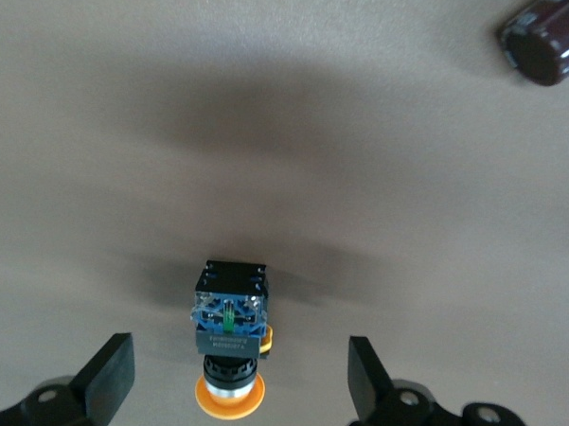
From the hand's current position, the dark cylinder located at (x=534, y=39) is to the right.
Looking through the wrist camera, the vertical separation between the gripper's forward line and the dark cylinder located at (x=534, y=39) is 12 cm up.
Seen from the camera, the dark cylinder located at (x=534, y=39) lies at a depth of 13 cm.
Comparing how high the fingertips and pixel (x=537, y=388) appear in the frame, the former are higher.
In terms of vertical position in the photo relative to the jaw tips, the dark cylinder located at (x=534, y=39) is further up.
